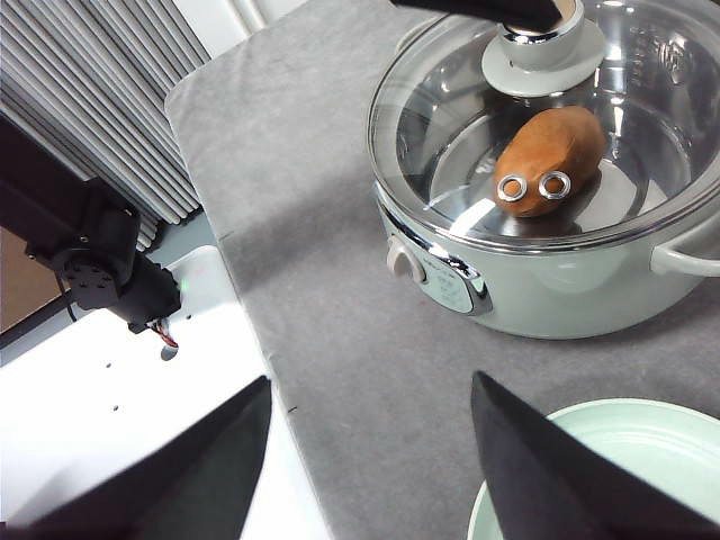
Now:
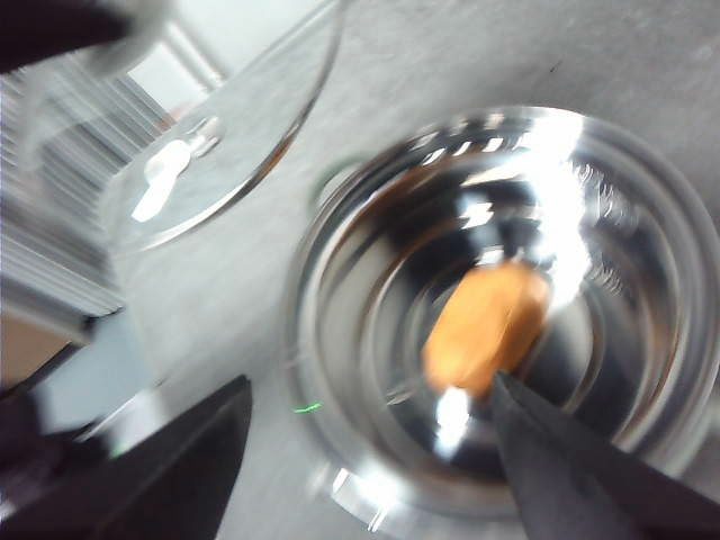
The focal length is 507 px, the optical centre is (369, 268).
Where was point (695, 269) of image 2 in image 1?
out of view
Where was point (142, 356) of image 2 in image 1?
[205, 217]
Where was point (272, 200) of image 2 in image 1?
[339, 98]
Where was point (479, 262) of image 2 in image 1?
hidden
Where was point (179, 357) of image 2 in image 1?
[242, 218]
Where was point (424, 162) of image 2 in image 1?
hidden
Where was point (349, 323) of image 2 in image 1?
[421, 162]
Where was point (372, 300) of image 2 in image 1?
[440, 154]
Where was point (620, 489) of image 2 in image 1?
on the gripper
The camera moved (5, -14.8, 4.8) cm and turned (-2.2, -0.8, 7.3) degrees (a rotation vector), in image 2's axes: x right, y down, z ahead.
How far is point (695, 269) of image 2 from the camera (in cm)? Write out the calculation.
Same point in image 1: out of view, so can't triangulate
Estimated depth ≈ 24.1 cm
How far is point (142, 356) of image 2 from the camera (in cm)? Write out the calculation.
Same point in image 1: (205, 217)
Lens distortion: small
With the camera's turn undone = (205, 217) rotated by (2.2, 0.8, -7.3) degrees = (206, 218)
Parallax in y = 218 - 356 = -138 px
Pixels from centre = 218 - 268 = -50 px
Depth = (focal length · move down - pixels from centre · move ahead) / parallax = (507 · (-14.8) - (-50) · 4.8) / (-138) = (-7503.6 - (-240)) / (-138) = -7263.6 / (-138) = 52.6 cm
